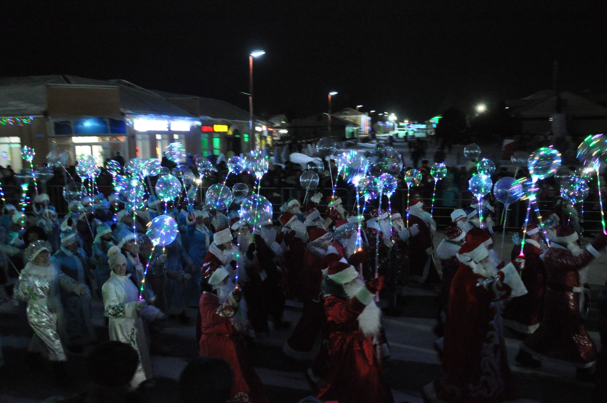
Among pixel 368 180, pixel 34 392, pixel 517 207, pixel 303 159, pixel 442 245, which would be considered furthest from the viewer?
pixel 303 159

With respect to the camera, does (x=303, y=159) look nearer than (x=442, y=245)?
No

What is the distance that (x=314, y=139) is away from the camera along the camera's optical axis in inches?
1225

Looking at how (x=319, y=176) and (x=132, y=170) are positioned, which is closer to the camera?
(x=132, y=170)

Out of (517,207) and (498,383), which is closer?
(498,383)

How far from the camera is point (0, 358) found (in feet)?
17.9

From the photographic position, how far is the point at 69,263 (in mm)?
5703

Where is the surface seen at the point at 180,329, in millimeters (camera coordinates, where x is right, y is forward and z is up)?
(-1631, 6613, -1705)

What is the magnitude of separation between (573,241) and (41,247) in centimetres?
517

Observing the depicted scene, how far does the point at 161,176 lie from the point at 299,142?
17.7m

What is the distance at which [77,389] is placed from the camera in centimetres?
496

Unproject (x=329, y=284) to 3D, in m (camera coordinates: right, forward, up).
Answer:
(0.20, 3.81, -0.64)

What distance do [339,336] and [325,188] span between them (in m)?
8.08

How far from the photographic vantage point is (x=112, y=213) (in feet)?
31.7

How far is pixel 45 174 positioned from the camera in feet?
34.6

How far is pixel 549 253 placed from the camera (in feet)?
15.8

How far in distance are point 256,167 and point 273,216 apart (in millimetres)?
3242

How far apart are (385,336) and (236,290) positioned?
209 centimetres

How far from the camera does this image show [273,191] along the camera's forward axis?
511 inches

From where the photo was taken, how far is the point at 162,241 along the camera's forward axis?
5.35 meters

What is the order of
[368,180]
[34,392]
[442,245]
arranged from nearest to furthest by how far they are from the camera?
[34,392]
[442,245]
[368,180]

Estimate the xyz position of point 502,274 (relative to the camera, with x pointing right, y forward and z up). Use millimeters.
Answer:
(1498, 3744, -548)

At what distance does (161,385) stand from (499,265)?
3.59 metres
